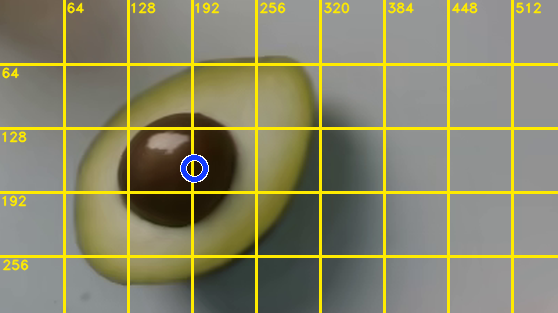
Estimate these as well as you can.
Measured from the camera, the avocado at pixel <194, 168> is 0.237 m away.
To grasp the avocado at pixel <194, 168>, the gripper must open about 0.082 m.
